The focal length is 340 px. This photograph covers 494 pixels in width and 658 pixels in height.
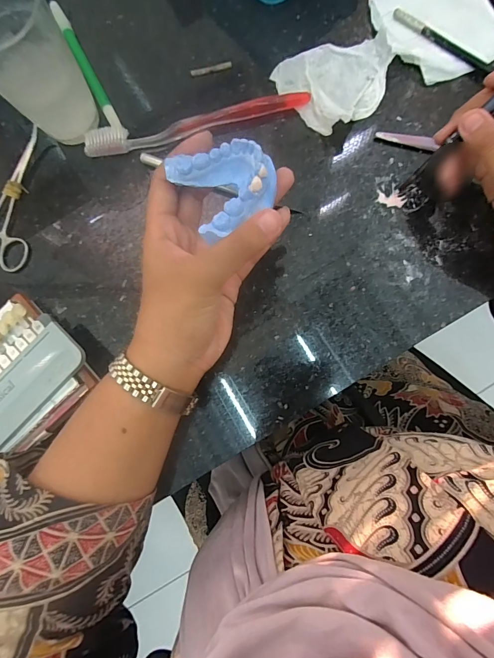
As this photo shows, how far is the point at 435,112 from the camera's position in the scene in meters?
0.28

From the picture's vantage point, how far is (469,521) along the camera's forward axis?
0.16 m

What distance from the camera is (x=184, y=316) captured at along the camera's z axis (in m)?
0.19

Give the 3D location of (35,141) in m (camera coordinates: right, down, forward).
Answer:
(-0.180, -0.159, 0.292)

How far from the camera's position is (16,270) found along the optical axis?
284mm

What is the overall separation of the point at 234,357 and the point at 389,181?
0.18 meters

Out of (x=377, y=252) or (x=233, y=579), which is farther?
(x=377, y=252)

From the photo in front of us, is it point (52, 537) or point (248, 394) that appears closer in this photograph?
point (52, 537)

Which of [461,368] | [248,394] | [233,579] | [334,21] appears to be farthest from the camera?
[461,368]

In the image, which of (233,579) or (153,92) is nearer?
(233,579)

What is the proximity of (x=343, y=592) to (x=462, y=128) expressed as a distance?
27.2cm

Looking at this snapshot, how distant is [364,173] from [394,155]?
0.096ft

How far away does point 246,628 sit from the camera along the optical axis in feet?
0.51

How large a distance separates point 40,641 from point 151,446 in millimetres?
111

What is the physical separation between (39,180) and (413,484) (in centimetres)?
35.4

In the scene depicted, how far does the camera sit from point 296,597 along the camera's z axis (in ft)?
0.53

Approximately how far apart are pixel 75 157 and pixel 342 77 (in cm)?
23.6

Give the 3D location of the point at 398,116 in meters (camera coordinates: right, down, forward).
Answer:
(0.123, -0.172, 0.279)

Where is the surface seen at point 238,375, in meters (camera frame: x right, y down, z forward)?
(-0.007, 0.035, 0.258)

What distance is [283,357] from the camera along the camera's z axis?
0.26m

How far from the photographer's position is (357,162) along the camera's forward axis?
0.27m

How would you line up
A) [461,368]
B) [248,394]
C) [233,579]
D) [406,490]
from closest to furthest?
[406,490]
[233,579]
[248,394]
[461,368]

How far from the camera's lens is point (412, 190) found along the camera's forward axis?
0.27m
